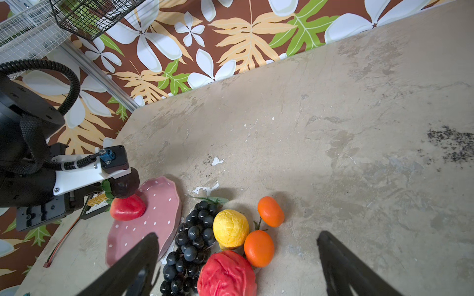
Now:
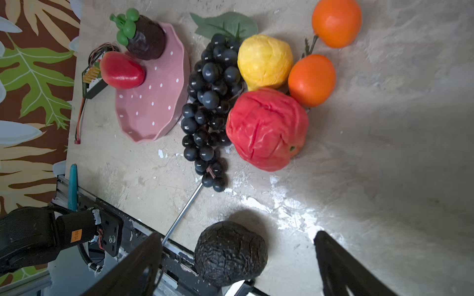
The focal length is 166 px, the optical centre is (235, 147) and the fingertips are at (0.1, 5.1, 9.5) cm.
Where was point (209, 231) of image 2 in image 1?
out of view
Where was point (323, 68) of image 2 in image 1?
[264, 242]
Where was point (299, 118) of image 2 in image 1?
[246, 283]
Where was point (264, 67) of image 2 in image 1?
[228, 236]
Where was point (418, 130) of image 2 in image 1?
out of view
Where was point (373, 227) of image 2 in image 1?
out of view
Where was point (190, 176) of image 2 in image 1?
out of view
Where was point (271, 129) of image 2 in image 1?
[227, 293]
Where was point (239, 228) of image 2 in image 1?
out of view
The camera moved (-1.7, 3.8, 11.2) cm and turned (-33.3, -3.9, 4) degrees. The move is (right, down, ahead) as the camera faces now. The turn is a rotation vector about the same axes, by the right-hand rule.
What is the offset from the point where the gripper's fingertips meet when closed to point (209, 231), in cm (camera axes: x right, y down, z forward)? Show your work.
In image 1: out of view, so can't triangulate
Depth: about 18.4 cm
Right of the camera: about -2.9 cm
Down from the camera: about 8.6 cm
From the fingertips = (right, down, depth) - fingertips = (-2.9, 8.6, 18.4) - (0.1, 5.1, 9.5) = (-3.0, 3.5, 8.9) cm
Between the fingers? no
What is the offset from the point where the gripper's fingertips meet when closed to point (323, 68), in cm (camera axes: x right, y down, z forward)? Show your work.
In image 1: (264, 242)
Lens distortion: small, but non-square pixels can throw off triangulation
Depth: about 14.5 cm
Right of the camera: about 7.6 cm
Down from the camera: about -6.4 cm
From the fingertips = (right, down, depth) - fingertips = (7.6, -6.4, 14.5) - (0.1, 5.1, 9.5) = (7.5, -11.5, 5.0) cm
Between the fingers? no
